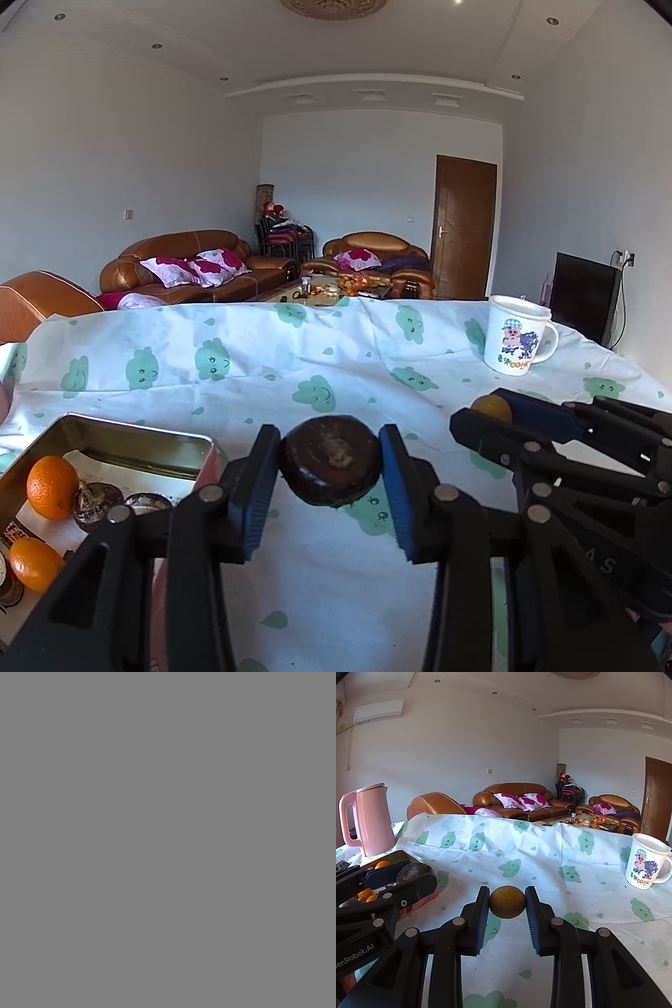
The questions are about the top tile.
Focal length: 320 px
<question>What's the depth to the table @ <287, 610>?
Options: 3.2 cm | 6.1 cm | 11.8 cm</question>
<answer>11.8 cm</answer>
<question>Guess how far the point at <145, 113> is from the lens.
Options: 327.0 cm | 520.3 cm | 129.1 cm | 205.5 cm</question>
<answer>205.5 cm</answer>
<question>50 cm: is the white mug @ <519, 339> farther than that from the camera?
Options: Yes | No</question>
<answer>No</answer>
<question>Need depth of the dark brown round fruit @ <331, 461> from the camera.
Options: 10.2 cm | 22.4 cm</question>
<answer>10.2 cm</answer>
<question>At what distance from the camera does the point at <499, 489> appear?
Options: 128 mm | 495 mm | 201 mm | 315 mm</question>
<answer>201 mm</answer>
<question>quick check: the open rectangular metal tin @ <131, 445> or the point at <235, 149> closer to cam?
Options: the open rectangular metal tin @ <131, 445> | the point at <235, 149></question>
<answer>the open rectangular metal tin @ <131, 445></answer>
